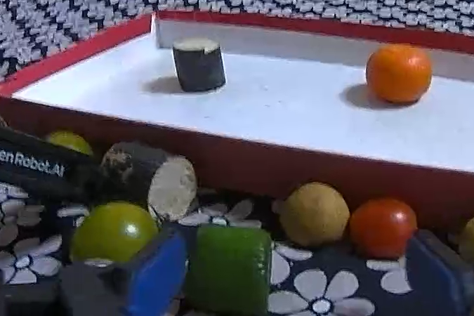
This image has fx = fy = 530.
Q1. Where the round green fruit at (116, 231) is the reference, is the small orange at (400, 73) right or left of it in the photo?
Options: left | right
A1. right

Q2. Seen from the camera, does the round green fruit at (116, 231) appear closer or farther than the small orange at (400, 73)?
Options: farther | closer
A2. closer

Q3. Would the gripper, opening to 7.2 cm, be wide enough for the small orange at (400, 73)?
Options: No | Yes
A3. Yes

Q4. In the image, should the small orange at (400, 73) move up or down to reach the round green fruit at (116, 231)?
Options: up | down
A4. down

